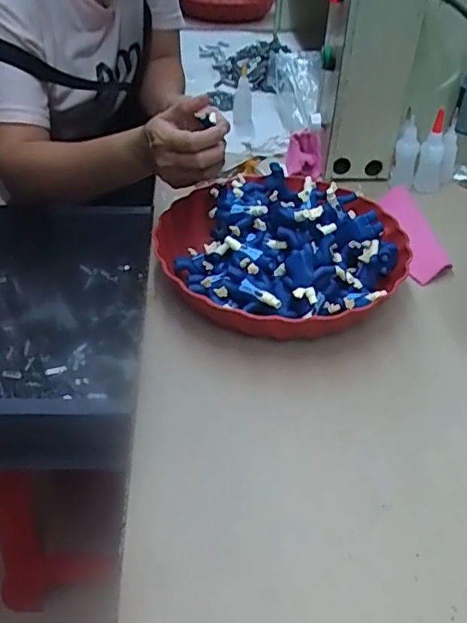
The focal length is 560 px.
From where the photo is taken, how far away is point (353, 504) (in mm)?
386

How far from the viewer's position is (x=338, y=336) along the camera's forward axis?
1.645 feet

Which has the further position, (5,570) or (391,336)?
(5,570)

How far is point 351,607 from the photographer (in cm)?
33.6

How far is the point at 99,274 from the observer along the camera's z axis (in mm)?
918

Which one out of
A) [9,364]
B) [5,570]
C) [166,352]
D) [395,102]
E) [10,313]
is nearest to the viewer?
[166,352]

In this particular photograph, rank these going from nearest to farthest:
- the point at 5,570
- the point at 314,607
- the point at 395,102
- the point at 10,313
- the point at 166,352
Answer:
the point at 314,607 → the point at 166,352 → the point at 395,102 → the point at 10,313 → the point at 5,570

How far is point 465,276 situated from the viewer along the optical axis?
0.586 meters

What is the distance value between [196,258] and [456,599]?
347mm

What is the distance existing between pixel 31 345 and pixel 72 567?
0.440 metres

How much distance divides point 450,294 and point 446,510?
24.4cm

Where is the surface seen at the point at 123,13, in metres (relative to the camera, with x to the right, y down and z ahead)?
(-0.163, -0.440, 0.813)

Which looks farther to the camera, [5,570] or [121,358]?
[5,570]

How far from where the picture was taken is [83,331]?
0.786 metres

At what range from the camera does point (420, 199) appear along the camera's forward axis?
70.1 centimetres

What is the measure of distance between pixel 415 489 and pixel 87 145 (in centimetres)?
49.2

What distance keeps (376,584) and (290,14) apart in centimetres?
115.0

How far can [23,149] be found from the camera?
0.710m

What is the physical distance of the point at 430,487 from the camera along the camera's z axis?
1.322 feet

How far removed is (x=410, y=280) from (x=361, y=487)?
249 millimetres

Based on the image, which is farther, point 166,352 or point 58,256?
point 58,256

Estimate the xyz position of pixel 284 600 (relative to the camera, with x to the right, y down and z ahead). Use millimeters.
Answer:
(30, 171, 335)

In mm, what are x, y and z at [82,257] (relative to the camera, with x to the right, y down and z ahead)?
(-244, -88, 904)
